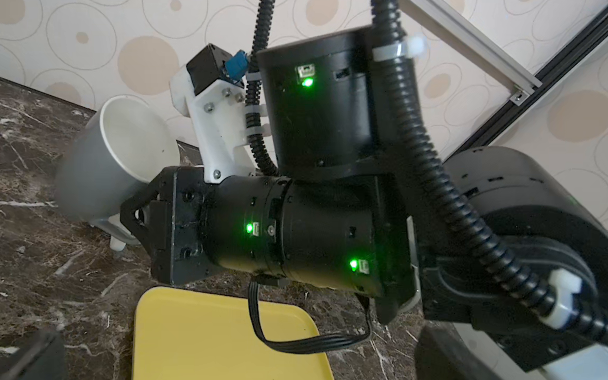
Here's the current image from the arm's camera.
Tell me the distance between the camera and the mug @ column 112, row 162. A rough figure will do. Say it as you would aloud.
Two hundred forty-two millimetres

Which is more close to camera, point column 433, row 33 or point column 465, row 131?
Point column 433, row 33

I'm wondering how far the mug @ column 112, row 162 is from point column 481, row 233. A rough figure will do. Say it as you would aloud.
Two hundred thirty-one millimetres

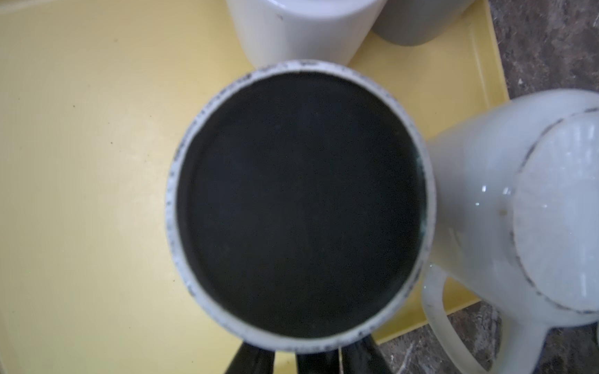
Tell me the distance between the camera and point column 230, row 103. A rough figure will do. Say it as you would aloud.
Sixty-four millimetres

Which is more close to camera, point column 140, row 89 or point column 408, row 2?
Point column 408, row 2

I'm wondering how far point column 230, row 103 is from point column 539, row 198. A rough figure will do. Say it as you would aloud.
One hundred twelve millimetres

